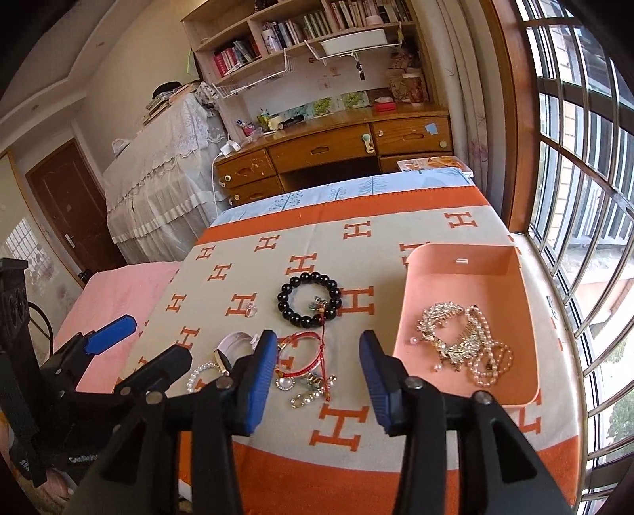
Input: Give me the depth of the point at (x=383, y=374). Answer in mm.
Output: About 80 millimetres.
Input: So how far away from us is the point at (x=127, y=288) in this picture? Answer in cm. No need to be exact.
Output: About 86 centimetres.
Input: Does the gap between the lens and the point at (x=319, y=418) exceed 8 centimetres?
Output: Yes.
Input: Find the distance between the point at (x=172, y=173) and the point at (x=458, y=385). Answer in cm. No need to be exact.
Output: About 158 centimetres.
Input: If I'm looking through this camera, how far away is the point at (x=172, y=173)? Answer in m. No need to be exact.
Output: About 1.18 metres.
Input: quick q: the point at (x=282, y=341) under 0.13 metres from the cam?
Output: No.
